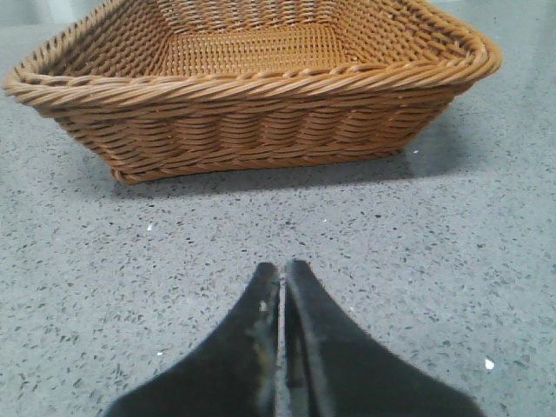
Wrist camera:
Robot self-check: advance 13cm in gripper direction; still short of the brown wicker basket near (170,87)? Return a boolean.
false
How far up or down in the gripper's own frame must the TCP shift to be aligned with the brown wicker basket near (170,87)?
up: 5cm
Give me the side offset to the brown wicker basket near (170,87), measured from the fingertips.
left: 4cm
